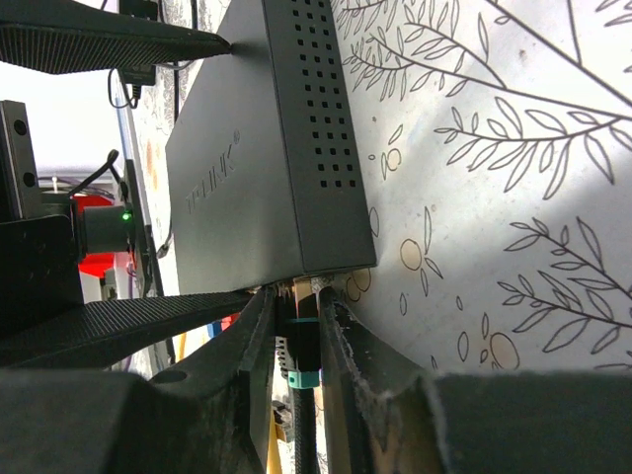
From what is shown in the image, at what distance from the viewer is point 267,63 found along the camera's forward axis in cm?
12.7

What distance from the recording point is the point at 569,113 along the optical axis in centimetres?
7.7

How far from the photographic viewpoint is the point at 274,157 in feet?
0.414

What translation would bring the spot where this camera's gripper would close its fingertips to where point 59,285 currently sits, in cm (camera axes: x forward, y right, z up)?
(1.7, -9.7, 0.0)

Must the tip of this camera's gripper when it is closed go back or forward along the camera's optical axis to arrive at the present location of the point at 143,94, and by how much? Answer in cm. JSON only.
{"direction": "forward", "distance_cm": 31.9}

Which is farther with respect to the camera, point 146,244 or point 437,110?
point 146,244

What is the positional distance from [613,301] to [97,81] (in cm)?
80.6

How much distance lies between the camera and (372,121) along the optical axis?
12.6 cm

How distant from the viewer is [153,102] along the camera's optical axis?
424mm

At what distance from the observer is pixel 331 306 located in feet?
0.382

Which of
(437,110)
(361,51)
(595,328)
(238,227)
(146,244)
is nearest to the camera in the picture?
(595,328)

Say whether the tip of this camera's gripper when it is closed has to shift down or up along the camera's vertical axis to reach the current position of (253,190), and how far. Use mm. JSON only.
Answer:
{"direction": "up", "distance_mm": 36}

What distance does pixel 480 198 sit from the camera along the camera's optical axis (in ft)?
0.312

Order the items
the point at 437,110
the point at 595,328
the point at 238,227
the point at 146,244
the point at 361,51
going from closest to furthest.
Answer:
the point at 595,328 < the point at 437,110 < the point at 361,51 < the point at 238,227 < the point at 146,244

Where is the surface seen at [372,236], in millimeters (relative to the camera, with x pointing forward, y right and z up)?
(128, 17, 0)

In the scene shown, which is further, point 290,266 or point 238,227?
point 238,227

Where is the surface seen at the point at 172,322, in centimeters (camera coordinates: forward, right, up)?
(14.3, -4.9, -2.9)

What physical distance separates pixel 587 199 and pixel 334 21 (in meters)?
0.099

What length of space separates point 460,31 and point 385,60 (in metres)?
0.026

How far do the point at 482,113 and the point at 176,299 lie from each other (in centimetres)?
12.6

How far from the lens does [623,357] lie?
0.238ft

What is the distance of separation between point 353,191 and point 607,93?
0.222ft

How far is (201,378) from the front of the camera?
0.070 metres

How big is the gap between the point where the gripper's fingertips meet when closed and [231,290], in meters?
0.035

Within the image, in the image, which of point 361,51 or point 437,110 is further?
point 361,51

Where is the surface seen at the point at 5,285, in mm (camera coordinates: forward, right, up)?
(143, -108, -17)
